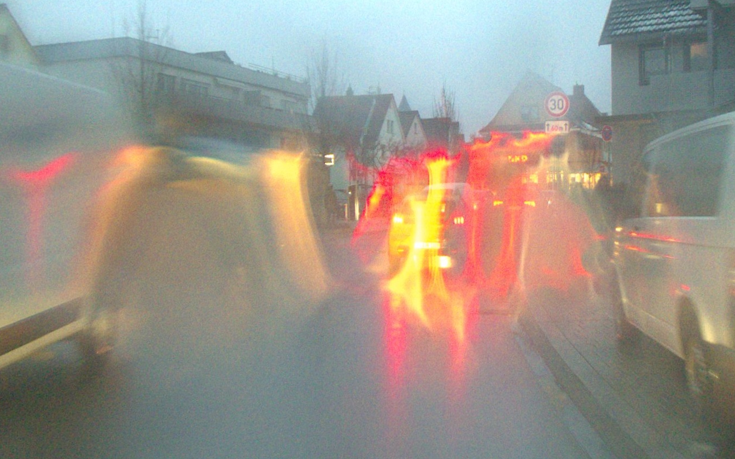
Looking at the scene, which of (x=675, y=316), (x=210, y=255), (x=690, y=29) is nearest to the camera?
(x=675, y=316)

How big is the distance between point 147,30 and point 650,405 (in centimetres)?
1703

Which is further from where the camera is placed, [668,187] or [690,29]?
[690,29]

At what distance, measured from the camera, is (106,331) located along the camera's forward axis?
318 inches

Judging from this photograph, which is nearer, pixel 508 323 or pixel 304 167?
pixel 508 323

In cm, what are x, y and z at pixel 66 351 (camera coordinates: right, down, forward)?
(-250, 97, 741)

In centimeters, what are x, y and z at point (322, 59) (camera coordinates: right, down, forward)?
(-173, -631, 3404)

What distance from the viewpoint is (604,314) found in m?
10.8

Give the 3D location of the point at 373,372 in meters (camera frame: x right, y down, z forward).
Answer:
(0.05, 1.17, 7.65)

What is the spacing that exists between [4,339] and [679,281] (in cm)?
463

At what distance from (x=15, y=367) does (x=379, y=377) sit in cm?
284

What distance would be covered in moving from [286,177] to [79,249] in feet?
102

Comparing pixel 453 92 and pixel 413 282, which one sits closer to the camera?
pixel 413 282

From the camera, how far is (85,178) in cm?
759

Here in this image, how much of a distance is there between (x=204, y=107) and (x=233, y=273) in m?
35.6

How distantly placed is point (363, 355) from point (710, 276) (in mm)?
3680

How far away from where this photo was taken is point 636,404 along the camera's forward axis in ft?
21.0

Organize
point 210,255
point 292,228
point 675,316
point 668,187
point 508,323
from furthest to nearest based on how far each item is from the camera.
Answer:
point 292,228 > point 210,255 > point 508,323 > point 668,187 > point 675,316

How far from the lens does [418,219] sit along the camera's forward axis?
17494 millimetres

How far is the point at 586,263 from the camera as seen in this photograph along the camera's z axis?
66.5ft

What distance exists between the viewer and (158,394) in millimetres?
6809

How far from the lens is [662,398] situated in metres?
6.68

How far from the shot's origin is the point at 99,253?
7.84 metres
